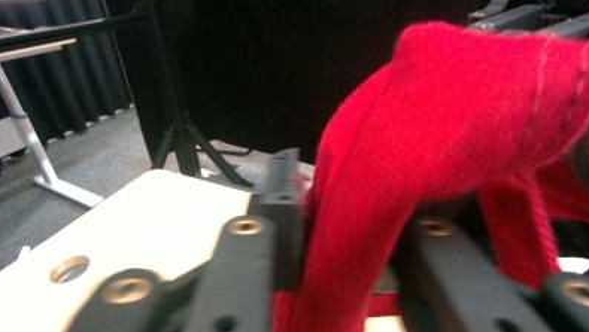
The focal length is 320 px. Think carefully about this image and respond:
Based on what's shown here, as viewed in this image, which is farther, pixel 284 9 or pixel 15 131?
pixel 15 131

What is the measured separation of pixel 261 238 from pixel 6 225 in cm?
184.1

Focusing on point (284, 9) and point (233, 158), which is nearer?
point (284, 9)

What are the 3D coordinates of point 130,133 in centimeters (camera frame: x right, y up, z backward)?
(-109.4, 21.8, -214.2)

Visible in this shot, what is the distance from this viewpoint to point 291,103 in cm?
136.4

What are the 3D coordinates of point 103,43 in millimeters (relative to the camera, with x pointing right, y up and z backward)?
(-1283, 822, -2152)

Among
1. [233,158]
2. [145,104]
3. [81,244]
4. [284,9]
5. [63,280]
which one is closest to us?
[63,280]

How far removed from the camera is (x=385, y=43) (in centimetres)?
109.5

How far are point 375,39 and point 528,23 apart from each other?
1015 millimetres

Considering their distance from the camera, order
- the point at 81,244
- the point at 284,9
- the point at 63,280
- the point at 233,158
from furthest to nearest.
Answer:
1. the point at 233,158
2. the point at 284,9
3. the point at 81,244
4. the point at 63,280

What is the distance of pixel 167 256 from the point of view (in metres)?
0.46

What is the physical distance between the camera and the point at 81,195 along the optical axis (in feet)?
4.99

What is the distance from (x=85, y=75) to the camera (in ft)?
6.88

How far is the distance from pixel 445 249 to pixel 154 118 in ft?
5.18

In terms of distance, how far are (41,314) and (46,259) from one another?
0.10 m

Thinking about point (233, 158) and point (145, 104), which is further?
point (233, 158)

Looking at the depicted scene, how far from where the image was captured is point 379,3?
104.3 centimetres

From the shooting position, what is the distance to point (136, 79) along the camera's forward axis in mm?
1359

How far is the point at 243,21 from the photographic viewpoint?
4.164 feet

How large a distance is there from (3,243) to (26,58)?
107.8 cm

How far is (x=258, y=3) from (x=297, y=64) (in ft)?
0.86

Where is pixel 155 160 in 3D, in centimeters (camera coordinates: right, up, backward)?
(-64.1, 2.7, -148.7)

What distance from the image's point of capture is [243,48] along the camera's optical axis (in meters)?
1.33
